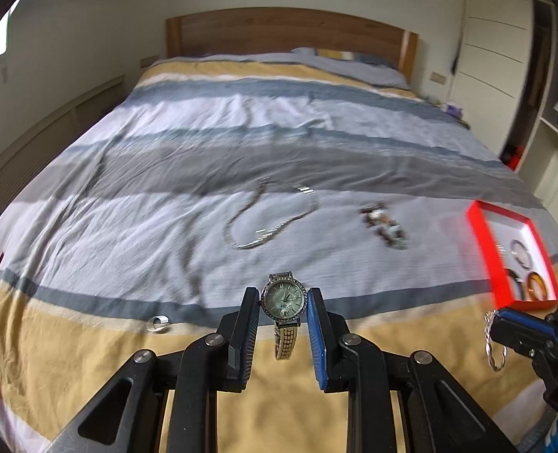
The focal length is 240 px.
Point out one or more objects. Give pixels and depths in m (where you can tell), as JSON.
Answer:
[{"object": "round-faced watch", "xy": [282, 303], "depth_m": 0.121}, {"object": "wardrobe", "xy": [493, 47]}, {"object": "bracelet", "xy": [493, 345]}, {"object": "headboard", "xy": [289, 29], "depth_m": 1.211}]

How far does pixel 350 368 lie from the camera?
0.067 metres

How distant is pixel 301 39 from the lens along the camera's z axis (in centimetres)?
125.9

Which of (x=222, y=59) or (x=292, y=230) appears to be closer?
(x=292, y=230)

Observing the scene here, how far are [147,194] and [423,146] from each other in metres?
0.679

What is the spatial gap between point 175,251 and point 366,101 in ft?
3.034

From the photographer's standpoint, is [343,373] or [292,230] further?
[292,230]

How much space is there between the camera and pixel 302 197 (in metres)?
0.345

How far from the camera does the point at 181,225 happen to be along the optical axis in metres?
0.293

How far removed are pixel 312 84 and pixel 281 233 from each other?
97.0 centimetres

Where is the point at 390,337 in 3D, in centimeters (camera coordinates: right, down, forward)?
(11.1, 11.0, 20.0)

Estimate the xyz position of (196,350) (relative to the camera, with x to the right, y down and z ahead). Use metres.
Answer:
(-0.029, 0.043, 0.071)

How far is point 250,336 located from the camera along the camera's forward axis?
0.287 feet

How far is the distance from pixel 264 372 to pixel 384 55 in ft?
6.461

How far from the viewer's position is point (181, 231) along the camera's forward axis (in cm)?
28.6

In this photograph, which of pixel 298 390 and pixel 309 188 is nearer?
pixel 298 390

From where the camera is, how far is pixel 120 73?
1.298 m

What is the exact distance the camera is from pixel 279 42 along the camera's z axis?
4.190ft
